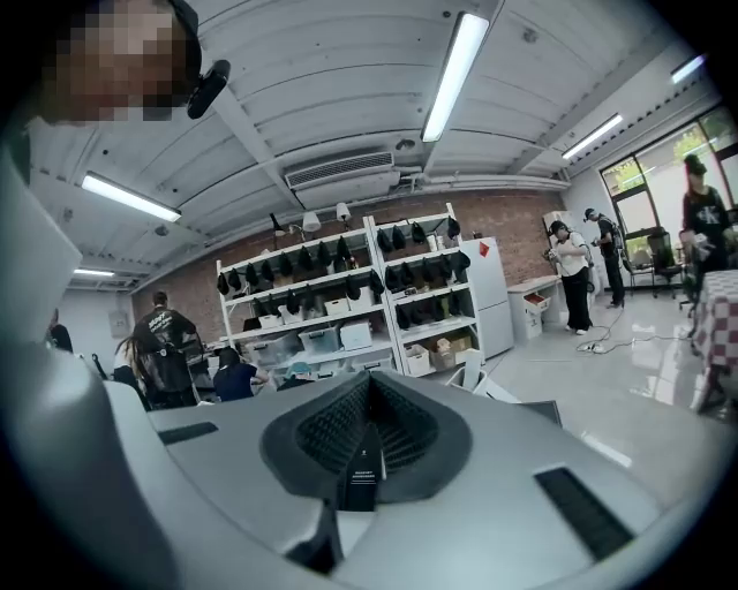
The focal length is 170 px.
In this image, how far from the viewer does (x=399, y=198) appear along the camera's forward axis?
8.892ft

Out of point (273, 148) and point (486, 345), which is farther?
point (486, 345)

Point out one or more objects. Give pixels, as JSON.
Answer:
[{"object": "tiny label", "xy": [360, 475]}]

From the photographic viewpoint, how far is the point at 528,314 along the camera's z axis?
6.793ft

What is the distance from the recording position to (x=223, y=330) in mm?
2647

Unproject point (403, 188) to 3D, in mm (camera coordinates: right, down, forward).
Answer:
(515, -1588, 2521)

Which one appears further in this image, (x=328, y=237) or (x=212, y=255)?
(x=212, y=255)

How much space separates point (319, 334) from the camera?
1959mm

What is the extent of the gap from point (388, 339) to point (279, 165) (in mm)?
2600

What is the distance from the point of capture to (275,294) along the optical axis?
1.961 meters

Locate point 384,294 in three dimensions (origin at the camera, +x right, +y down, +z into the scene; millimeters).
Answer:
(157, 69, 1939)

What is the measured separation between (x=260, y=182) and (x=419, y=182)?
2338 mm

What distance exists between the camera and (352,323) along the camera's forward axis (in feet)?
6.966

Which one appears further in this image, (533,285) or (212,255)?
(212,255)

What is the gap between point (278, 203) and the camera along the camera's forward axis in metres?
2.565

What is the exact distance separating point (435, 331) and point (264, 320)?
205.7 centimetres

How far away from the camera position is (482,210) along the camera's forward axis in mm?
2724

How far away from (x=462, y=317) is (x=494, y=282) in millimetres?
619
